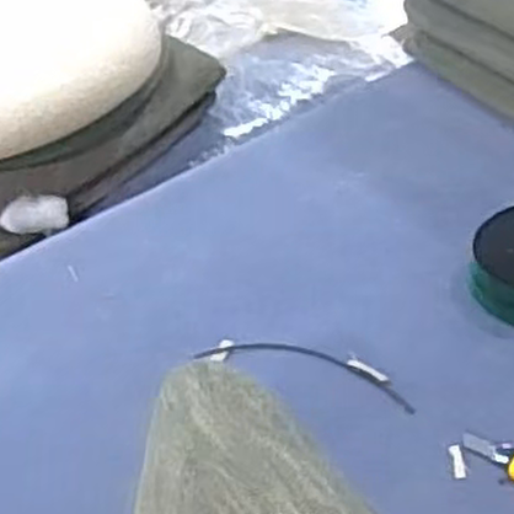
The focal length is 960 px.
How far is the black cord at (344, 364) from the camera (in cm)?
94.1
